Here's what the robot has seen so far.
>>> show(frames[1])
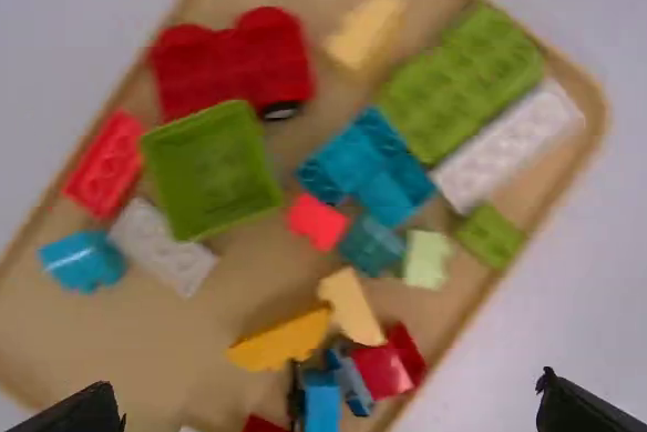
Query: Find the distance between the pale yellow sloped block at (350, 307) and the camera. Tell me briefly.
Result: Maybe 24.7 centimetres.
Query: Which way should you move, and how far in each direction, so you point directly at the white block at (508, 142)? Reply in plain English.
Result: 10.9 centimetres to the right and 1.4 centimetres up in the gripper's own frame.
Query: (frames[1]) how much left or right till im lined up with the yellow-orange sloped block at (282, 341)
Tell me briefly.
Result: Maybe 2.7 centimetres to the left.
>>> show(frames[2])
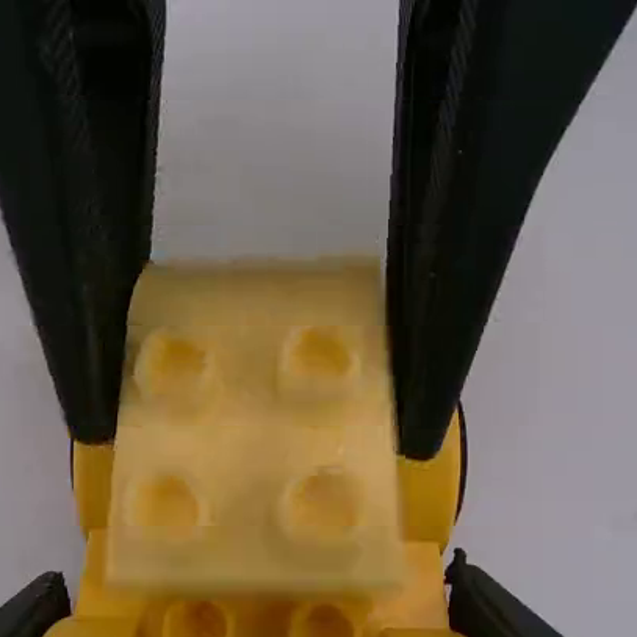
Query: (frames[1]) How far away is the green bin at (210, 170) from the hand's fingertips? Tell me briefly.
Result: Looks like 17.9 centimetres.
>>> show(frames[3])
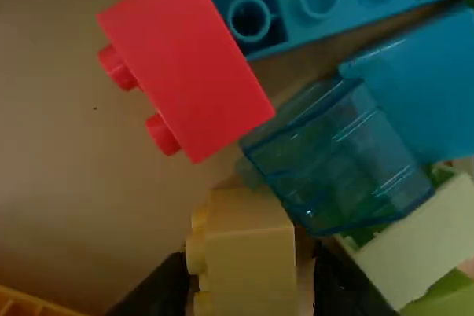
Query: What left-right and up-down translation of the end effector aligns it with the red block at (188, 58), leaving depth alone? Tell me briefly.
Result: 1.1 centimetres to the left and 6.4 centimetres up, roughly.
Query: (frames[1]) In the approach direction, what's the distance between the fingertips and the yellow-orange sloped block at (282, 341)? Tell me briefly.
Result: Looks like 12.9 centimetres.
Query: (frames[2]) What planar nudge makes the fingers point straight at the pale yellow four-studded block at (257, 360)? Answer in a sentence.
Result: It needs 0.0 centimetres to the left and 4.0 centimetres up.
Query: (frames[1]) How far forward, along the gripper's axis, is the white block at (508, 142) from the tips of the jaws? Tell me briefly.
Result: Roughly 19.0 centimetres.
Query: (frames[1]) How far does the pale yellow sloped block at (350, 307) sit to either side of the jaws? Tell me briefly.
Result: Should be 1.3 centimetres to the right.
